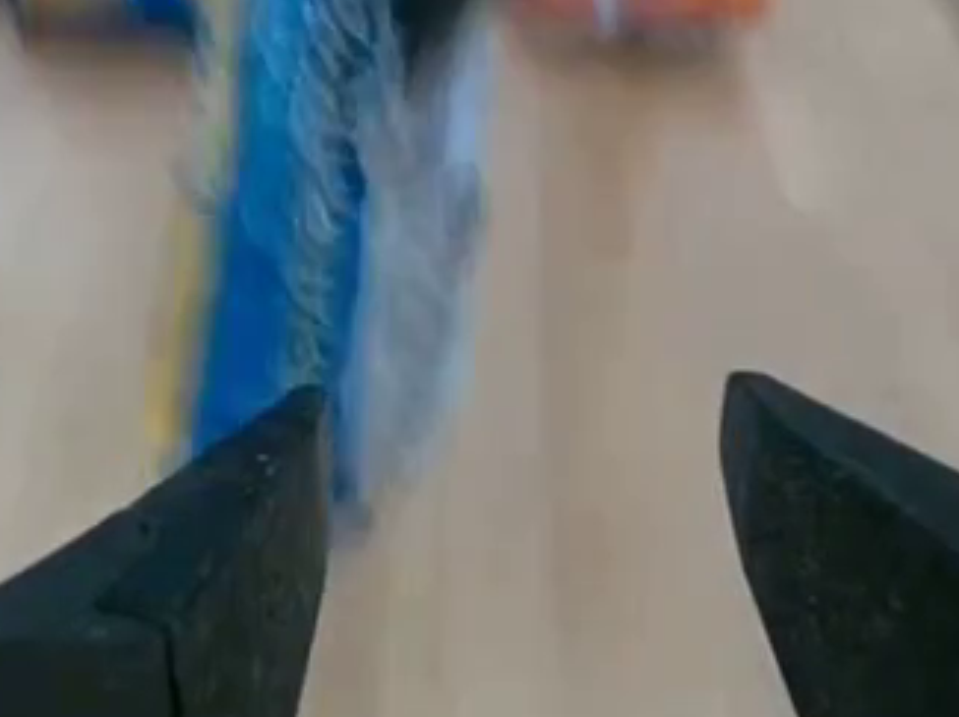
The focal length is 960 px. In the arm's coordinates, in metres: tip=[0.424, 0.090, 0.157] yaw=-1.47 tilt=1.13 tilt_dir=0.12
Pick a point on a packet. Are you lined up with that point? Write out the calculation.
Packet: pixel (326, 131)
Going straight down, the gripper lands: below the picture
Offset right in the picture ~ -0.025 m
Offset up in the picture ~ 0.054 m
Picture right, in the arm's axes = (cos(yaw), sin(yaw)) = (cos(-1.47), sin(-1.47)) = (0.101, -0.995)
Picture up, in the arm's axes = (-sin(yaw), cos(yaw)) = (0.995, 0.101)
Move = offset right * picture right + offset up * picture up = -0.025 * (0.101, -0.995) + 0.054 * (0.995, 0.101) = (0.051, 0.030) m
Goal = tip + move = (0.424, 0.090) + (0.051, 0.030) = (0.475, 0.120) m
Distance to move = sqrt(0.051**2 + 0.030**2) = 0.059 m
Lined up (within 0.02 m)? 0.059 >= 0.02, so no
